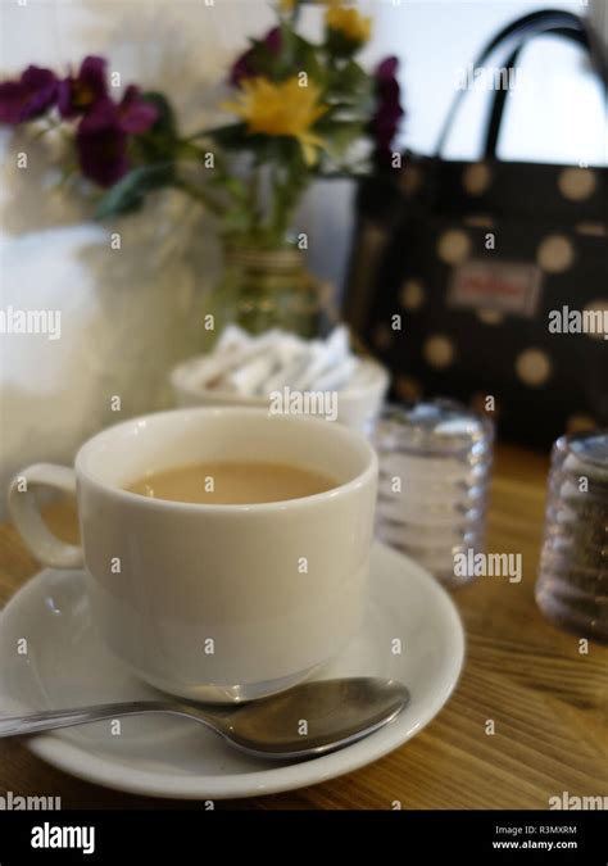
> Grasp planning: width of the clear glass container located at <434, 483>?
0.044 m
> What would you say the width of the white teacup is?
0.090 m
> Can you estimate how long the bowl of sugar cube located at <286, 376> is?
0.091 m
> The clear glass container located at <434, 483> — how long is it?
0.073 m
> Sanity check: how long is the cup rim really?
0.095 m
> how far away is the cup rim located at <228, 506> from the bowl of sugar cube located at <286, 376>
0.155 m
